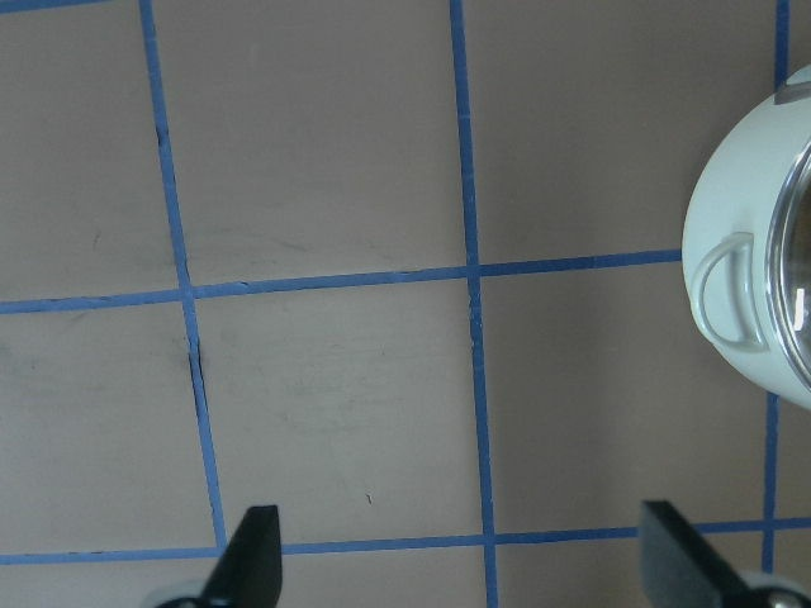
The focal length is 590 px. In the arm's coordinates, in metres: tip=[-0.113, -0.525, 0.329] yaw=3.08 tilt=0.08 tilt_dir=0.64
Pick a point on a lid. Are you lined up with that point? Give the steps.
Lid: at (790, 233)
Going straight down, the gripper lands at: (447, 314)
Gap right in the picture ≈ 0.192 m
Gap up in the picture ≈ 0.070 m
Picture right, in the arm's axes = (cos(yaw), sin(yaw)) = (cos(3.08), sin(3.08)) = (-0.998, 0.062)
Picture up, in the arm's axes = (-sin(yaw), cos(yaw)) = (-0.062, -0.998)
Move = gap right · picture right + gap up · picture up = 0.192 · (-0.998, 0.062) + 0.070 · (-0.062, -0.998) = (-0.196, -0.058) m
New position = tip + move = (-0.113, -0.525) + (-0.196, -0.058) = (-0.309, -0.583) m
Length of the move = √((-0.196)² + (-0.058)²) = 0.204 m
Lined up (within 0.02 m)? 0.204 ≥ 0.02, so no
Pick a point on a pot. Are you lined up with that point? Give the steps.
Pot: at (748, 224)
Going straight down, the gripper lands at: (447, 314)
Gap right in the picture ≈ 0.179 m
Gap up in the picture ≈ 0.075 m
Picture right, in the arm's axes = (cos(yaw), sin(yaw)) = (cos(3.08), sin(3.08)) = (-0.998, 0.062)
Picture up, in the arm's axes = (-sin(yaw), cos(yaw)) = (-0.062, -0.998)
Move = gap right · picture right + gap up · picture up = 0.179 · (-0.998, 0.062) + 0.075 · (-0.062, -0.998) = (-0.183, -0.064) m
New position = tip + move = (-0.113, -0.525) + (-0.183, -0.064) = (-0.296, -0.589) m
Length of the move = √((-0.183)² + (-0.064)²) = 0.194 m
Lined up (within 0.02 m)? 0.194 ≥ 0.02, so no
